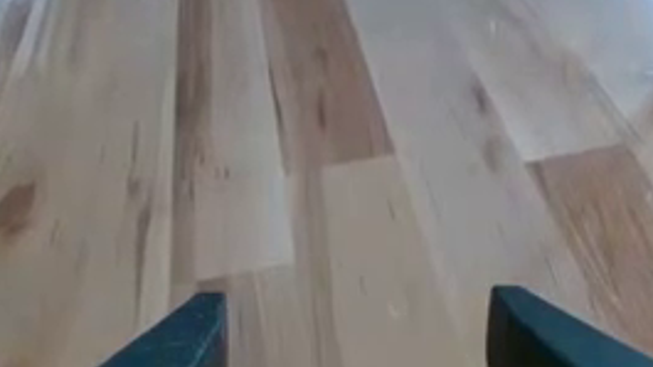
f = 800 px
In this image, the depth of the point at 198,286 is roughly 0.272m.
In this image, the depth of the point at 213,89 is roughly 0.366m.
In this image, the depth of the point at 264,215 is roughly 0.295m.
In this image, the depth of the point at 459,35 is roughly 0.375m.
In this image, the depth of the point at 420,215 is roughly 0.286m.
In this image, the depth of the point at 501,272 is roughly 0.261m.
